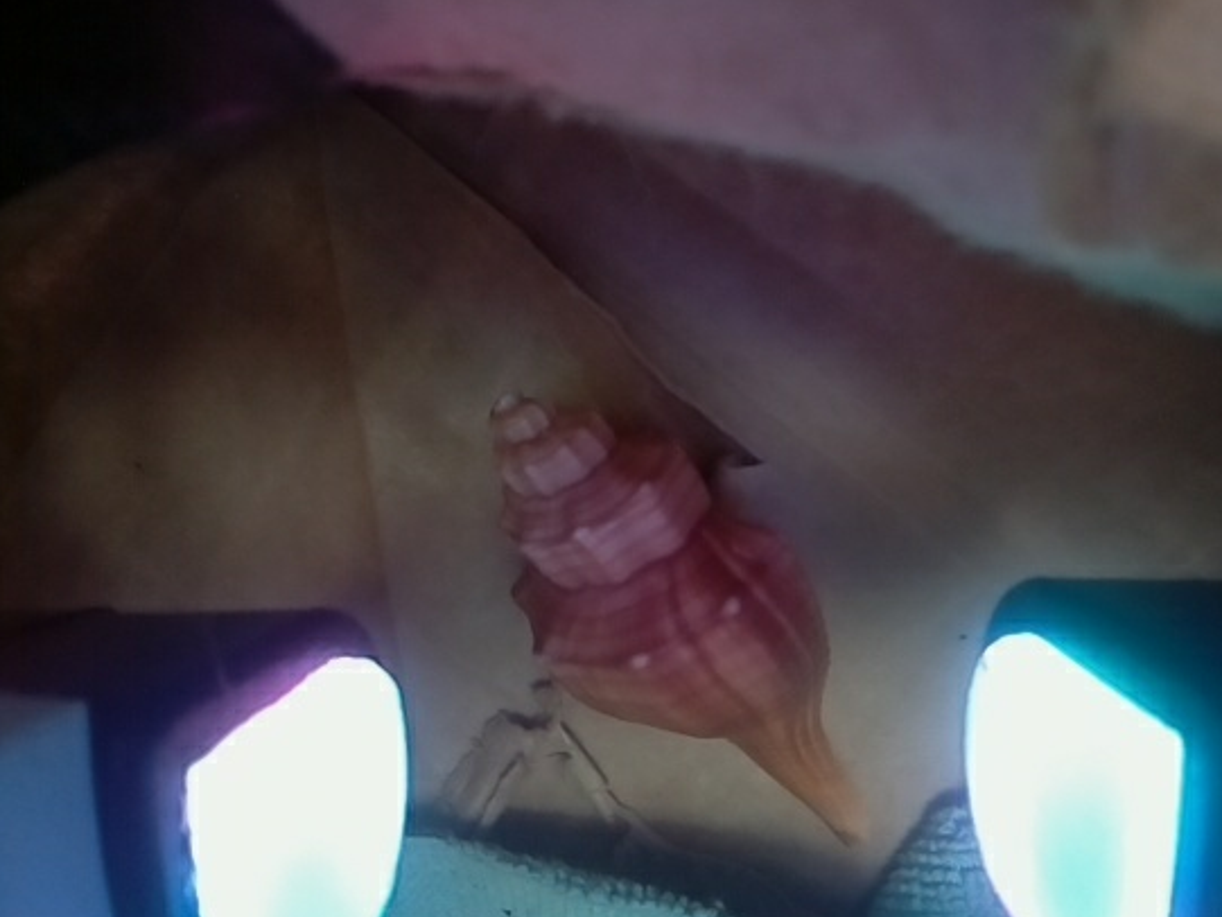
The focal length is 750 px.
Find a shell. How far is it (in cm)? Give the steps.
Position in the image: (674, 615)
Edge pixels: (626, 719), (733, 518)
Apparent size = √((733 - 626)² + (719 - 518)²) = 228 px
Real size ≈ 2.7 cm
Distance from the camera = focal length · real size / apparent size = 750 · 2.7 / 228 = 8.9 cm
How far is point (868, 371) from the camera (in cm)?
10.5
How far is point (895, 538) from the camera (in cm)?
10.9
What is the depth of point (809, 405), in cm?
10.6
